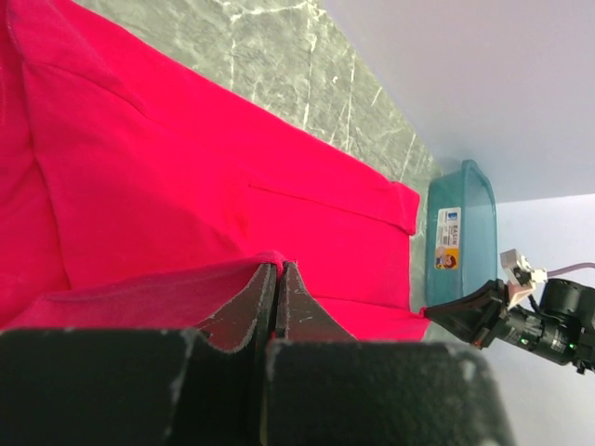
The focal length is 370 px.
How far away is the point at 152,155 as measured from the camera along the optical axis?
0.312 m

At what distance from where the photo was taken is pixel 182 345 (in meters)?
0.036

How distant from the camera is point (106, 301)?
23.4 centimetres

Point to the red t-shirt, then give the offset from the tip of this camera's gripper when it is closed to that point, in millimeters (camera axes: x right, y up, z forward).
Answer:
(186, 176), offset (-95, 63, 186)

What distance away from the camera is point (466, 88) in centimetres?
62.5

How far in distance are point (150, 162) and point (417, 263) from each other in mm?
568

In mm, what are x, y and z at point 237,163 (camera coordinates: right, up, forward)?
(-62, 66, 383)

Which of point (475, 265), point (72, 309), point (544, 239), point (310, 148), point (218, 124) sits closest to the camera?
point (72, 309)

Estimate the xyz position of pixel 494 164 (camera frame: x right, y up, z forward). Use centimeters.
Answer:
(44.2, 13.5, 80.7)

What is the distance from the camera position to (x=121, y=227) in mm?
290

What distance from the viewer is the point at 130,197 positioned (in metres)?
0.296

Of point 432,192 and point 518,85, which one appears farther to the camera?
point 432,192

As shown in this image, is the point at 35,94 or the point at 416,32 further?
the point at 416,32

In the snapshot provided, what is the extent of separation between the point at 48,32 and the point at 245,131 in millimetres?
194

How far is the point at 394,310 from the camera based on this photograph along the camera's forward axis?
0.604 metres

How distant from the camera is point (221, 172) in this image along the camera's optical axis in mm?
366

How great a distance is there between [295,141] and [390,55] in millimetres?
276

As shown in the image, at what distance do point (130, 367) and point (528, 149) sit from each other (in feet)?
2.844
